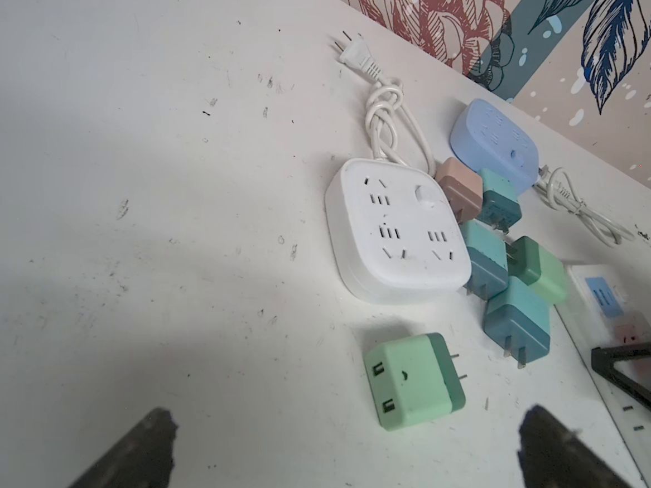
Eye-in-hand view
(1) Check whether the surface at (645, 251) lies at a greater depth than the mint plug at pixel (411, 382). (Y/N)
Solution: Y.
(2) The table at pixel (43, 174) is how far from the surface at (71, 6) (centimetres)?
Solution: About 14.1cm.
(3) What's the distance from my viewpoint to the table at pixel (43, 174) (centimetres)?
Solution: About 20.2cm.
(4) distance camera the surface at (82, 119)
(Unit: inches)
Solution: About 8.9in.
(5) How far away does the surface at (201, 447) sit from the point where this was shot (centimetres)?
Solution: About 17.7cm.
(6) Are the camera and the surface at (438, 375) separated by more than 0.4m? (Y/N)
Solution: N.
